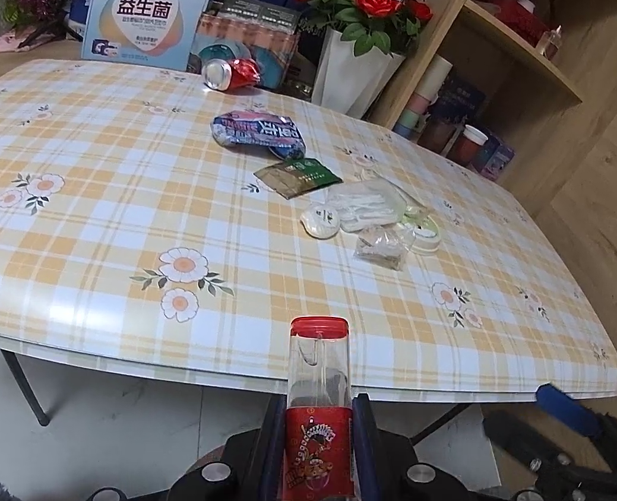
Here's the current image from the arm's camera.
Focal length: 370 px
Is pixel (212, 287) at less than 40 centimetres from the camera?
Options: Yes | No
Yes
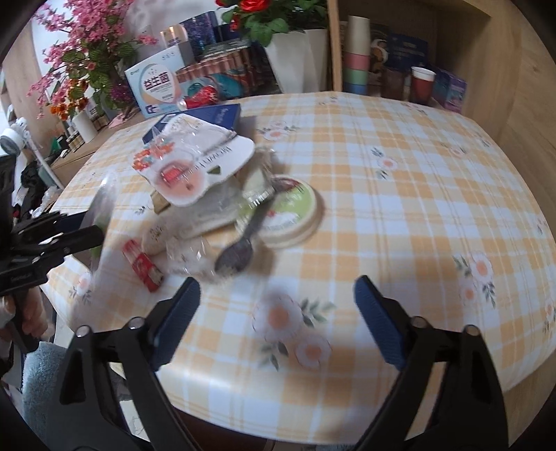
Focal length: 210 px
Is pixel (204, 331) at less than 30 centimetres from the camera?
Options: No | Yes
Yes
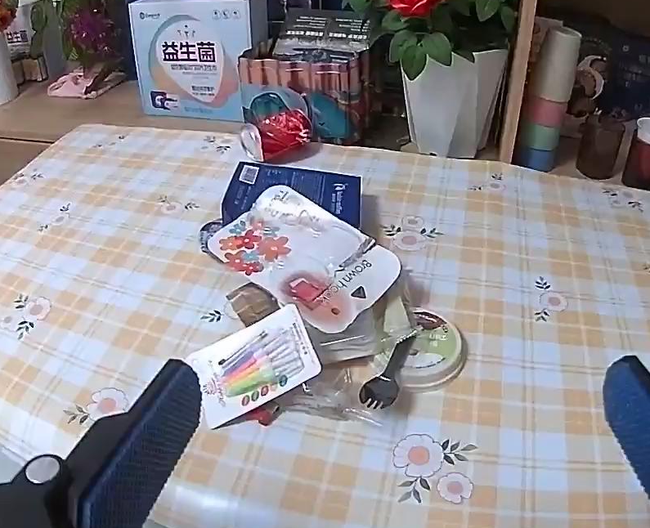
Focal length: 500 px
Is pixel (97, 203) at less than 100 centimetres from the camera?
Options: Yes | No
Yes
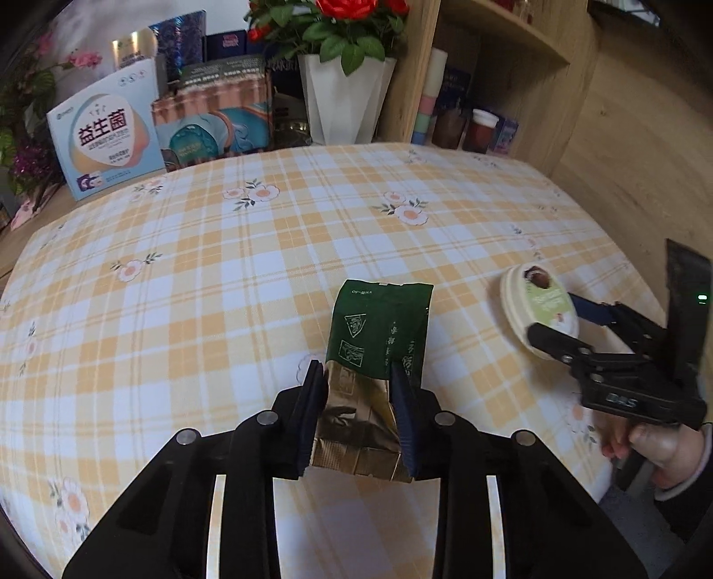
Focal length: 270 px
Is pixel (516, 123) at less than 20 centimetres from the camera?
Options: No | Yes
No
